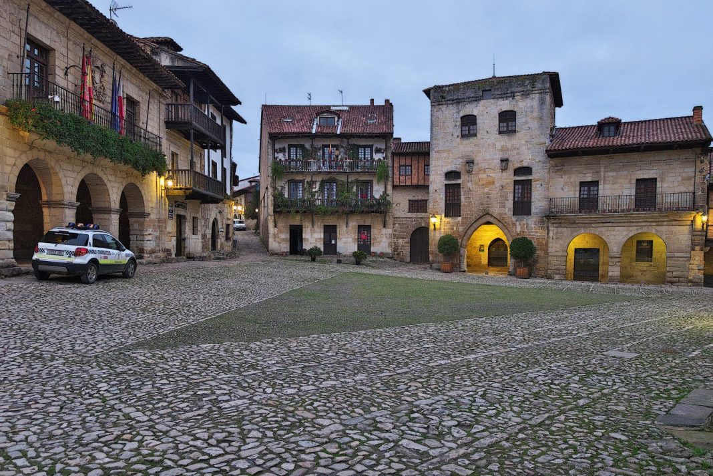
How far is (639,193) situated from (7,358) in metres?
28.1

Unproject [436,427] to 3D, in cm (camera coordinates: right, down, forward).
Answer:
(74, 174, 419)

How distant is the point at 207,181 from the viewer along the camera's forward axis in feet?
80.8

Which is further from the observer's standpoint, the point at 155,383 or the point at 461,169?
the point at 461,169

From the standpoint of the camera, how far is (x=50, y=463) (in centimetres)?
333

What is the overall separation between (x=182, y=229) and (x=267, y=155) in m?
10.6

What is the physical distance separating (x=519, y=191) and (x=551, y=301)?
14443 mm

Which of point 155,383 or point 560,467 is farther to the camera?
point 155,383

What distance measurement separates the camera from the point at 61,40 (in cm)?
1544

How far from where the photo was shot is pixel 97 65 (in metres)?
17.5

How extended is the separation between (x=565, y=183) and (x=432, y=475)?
87.7ft

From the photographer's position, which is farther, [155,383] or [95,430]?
[155,383]

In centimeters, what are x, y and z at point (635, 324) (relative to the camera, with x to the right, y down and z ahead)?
(665, 205, 1084)

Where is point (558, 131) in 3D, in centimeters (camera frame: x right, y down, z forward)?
(1250, -657, 2816)

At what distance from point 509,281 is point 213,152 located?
20552 millimetres

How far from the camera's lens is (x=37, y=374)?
5.41 m

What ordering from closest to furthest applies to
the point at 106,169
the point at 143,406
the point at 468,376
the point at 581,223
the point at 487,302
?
1. the point at 143,406
2. the point at 468,376
3. the point at 487,302
4. the point at 106,169
5. the point at 581,223

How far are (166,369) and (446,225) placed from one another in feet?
83.8

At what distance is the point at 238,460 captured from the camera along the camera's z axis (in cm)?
343

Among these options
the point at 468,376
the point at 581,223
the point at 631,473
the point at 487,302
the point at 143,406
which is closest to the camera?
the point at 631,473

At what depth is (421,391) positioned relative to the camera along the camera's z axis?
5223mm

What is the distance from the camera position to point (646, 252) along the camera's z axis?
26391 mm

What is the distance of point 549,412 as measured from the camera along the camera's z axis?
4.66 metres
